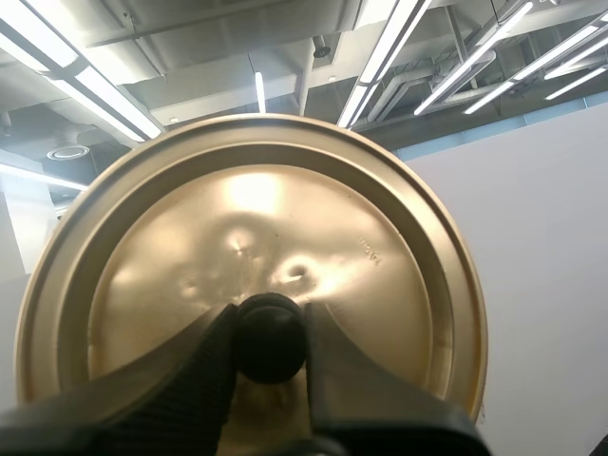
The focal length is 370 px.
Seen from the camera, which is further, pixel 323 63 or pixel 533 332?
pixel 323 63

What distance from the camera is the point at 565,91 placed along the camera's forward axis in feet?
15.698

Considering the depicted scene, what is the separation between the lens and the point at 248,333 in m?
0.118

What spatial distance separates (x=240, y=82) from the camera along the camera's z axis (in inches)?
125.42

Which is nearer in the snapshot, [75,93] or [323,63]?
[75,93]

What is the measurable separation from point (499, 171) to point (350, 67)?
3326 mm

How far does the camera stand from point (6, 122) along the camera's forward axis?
9.541 ft

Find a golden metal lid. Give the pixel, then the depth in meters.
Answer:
(285, 218), 0.150 meters

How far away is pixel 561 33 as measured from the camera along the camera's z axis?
13.604 feet

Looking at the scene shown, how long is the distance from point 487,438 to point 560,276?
234 mm

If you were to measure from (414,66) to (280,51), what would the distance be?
1.977m

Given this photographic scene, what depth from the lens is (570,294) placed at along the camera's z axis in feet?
1.599

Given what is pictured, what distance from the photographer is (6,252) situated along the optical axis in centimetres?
320.0

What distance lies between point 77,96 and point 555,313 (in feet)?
8.054

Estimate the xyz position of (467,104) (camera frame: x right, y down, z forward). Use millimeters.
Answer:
(2065, -1621, 4833)

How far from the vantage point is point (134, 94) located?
2.892m

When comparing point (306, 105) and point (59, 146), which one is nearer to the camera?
point (59, 146)

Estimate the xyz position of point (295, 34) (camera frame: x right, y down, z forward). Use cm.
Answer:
(-9.3, -119.3, 227.6)
